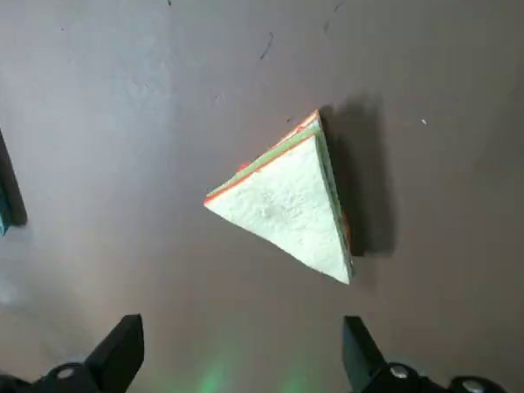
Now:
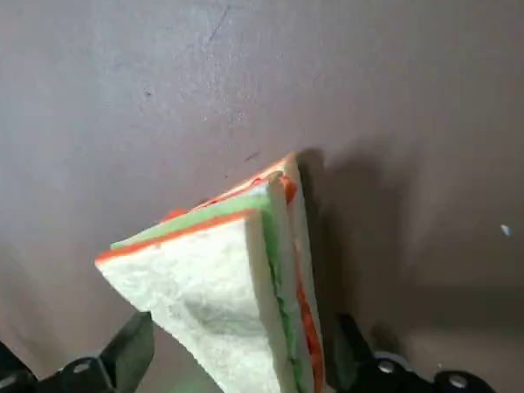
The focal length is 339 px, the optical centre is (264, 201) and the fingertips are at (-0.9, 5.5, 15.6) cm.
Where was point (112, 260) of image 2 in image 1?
[222, 194]
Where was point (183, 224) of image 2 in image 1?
[276, 152]
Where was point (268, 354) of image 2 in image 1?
[330, 213]
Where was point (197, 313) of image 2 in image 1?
[284, 206]
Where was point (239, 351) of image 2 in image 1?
[311, 221]
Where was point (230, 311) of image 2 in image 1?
[307, 193]
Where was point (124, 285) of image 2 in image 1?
[230, 209]
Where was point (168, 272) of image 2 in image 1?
[266, 185]
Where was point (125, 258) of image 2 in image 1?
[234, 188]
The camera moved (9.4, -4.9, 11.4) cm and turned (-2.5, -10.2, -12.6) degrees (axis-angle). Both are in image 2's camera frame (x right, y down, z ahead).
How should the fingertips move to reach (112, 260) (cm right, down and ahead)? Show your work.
Match in image 1: (222, 194)
Lens distortion: small
With the camera's turn undone = (222, 194) rotated by (2.5, 10.2, 12.6) degrees = (286, 177)
Shift in x = 286 - 112 = 174 px
Pixels from centre = 286 - 264 = 22 px
Depth = (focal length * move right - pixels from centre * move ahead) / shift = (339 * 9.4 - 22 * 11.4) / 174 = (3186.6 - 250.8) / 174 = 2935.8 / 174 = 16.9 cm
Right of the camera = (x - centre x) * depth / focal length = (112 - 264) * 16.9 / 339 = -7.6 cm
Down from the camera = (y - centre y) * depth / focal length = (260 - 201) * 16.9 / 339 = 2.9 cm
From the fingertips = (right, down, depth) - fingertips = (-7.6, 2.9, 16.9) - (-0.9, 5.5, 15.6) = (-6.7, -2.6, 1.3) cm
Between the fingers? no
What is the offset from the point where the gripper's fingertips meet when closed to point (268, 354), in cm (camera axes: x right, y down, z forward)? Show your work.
Match in image 1: (330, 213)
Lens distortion: small
With the camera's turn undone = (330, 213) rotated by (2.5, 10.2, 12.6) degrees = (392, 220)
Shift in y = 220 - 354 = -134 px
Pixels from centre = 220 - 201 = 19 px
Depth = (focal length * move down - pixels from centre * move ahead) / shift = (339 * (-4.9) - 19 * 11.4) / (-134) = (-1661.1 - 216.6) / (-134) = -1877.7 / (-134) = 14.0 cm
Right of the camera = (x - centre x) * depth / focal length = (268 - 264) * 14.0 / 339 = 0.2 cm
Down from the camera = (y - centre y) * depth / focal length = (354 - 201) * 14.0 / 339 = 6.3 cm
From the fingertips = (right, down, depth) - fingertips = (0.2, 6.3, 14.0) - (-0.9, 5.5, 15.6) = (1.1, 0.8, -1.6) cm
Between the fingers? yes
